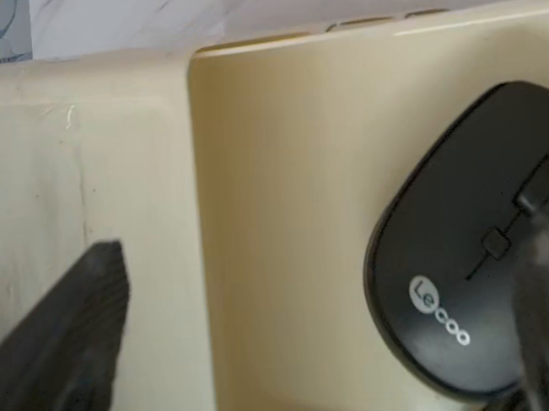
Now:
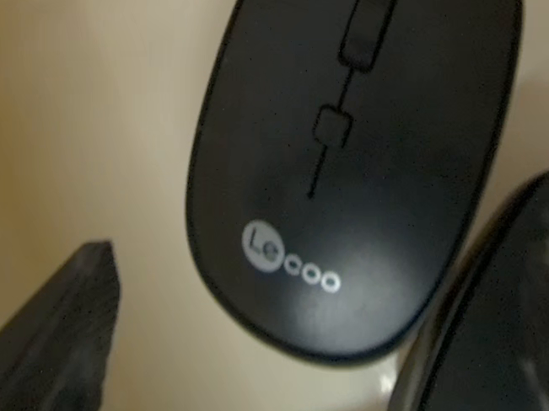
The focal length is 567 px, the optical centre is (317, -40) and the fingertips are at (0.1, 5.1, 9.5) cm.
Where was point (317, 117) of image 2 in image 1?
[487, 233]
